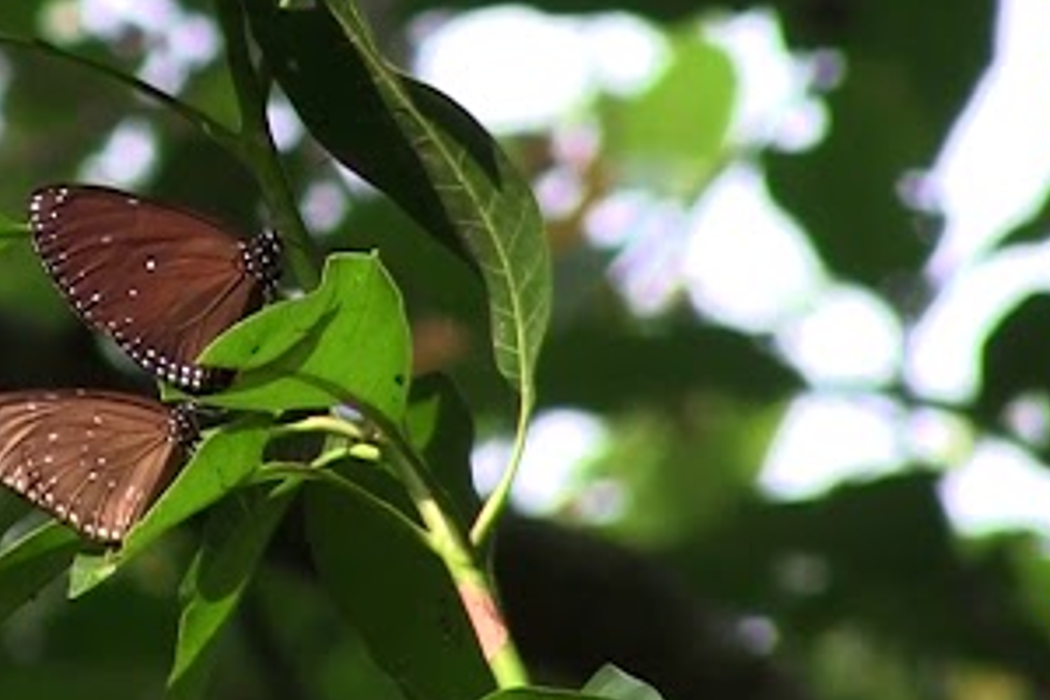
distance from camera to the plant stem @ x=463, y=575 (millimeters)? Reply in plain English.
The plant stem @ x=463, y=575 lies at roughly 789 mm from the camera.
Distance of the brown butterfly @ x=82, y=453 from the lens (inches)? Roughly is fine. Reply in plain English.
From where the picture was taken, the brown butterfly @ x=82, y=453 is about 31 in away.
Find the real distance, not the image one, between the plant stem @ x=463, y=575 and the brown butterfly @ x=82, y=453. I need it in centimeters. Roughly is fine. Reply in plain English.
Straight-line distance, the plant stem @ x=463, y=575 to the brown butterfly @ x=82, y=453: 7 cm.
